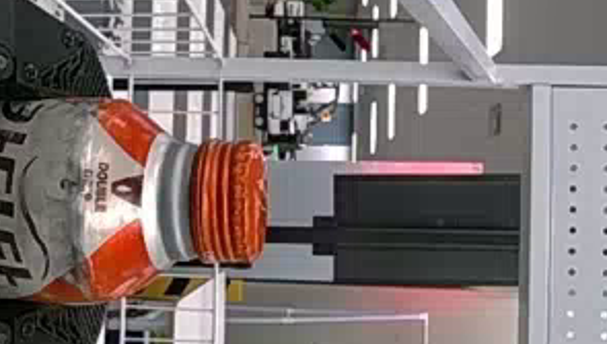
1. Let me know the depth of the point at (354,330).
About 1.95 m from the camera.
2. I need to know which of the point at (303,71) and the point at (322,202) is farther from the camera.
The point at (322,202) is deeper.
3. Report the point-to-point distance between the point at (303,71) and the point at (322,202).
About 1.66 m.
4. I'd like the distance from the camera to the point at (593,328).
Around 0.35 m.
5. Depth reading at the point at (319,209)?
2.00 m or so.
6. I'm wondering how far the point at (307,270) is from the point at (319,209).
About 0.28 m.
